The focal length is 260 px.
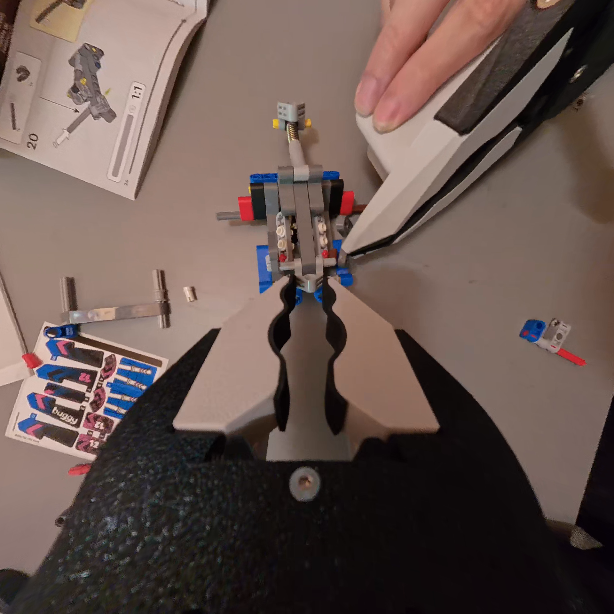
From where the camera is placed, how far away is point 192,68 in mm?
177

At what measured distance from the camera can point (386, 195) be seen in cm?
11.5

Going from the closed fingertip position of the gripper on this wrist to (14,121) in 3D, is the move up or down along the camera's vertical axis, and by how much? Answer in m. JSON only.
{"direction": "up", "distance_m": 0.108}

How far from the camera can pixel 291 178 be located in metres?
0.145

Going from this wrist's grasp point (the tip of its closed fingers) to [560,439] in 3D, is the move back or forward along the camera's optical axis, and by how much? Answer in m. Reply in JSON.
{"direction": "forward", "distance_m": 0.032}

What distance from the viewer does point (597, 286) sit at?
186 mm

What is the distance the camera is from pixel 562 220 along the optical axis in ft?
0.610

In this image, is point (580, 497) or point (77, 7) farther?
point (580, 497)

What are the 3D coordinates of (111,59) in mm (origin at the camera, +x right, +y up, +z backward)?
(-126, 159, -165)

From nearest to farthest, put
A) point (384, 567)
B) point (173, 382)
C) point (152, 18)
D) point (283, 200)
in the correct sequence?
1. point (384, 567)
2. point (173, 382)
3. point (283, 200)
4. point (152, 18)

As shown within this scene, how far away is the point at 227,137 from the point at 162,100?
4.4cm

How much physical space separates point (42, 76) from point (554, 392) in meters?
0.408

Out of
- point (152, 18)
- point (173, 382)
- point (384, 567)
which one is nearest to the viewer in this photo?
point (384, 567)

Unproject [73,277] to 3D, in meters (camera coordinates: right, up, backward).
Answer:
(-0.157, 0.020, -0.173)

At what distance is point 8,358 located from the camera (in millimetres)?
169

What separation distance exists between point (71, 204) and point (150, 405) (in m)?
0.183

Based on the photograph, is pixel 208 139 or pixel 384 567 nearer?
pixel 384 567

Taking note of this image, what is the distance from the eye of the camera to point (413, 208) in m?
0.117

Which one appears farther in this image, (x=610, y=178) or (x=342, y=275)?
(x=610, y=178)

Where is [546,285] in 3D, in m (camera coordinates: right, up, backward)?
(0.172, 0.016, -0.185)

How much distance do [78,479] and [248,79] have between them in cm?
29.5

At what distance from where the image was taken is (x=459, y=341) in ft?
0.601

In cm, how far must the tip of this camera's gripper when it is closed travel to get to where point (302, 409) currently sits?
8.9

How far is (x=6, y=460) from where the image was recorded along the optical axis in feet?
0.557

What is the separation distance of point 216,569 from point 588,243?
0.907ft

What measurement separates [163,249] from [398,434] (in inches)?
7.05

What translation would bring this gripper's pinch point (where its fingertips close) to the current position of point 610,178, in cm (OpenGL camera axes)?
(22.1, 7.9, -3.4)
